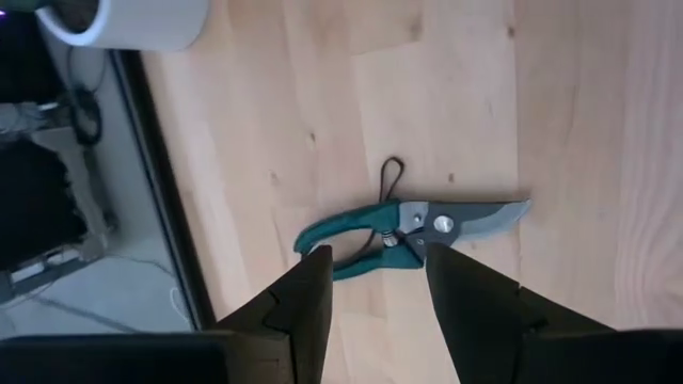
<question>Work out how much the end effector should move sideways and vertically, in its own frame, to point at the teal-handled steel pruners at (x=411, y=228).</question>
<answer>33 millimetres to the right, 42 millimetres down</answer>
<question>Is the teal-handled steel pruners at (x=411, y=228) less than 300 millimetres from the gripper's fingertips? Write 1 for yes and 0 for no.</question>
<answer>1</answer>
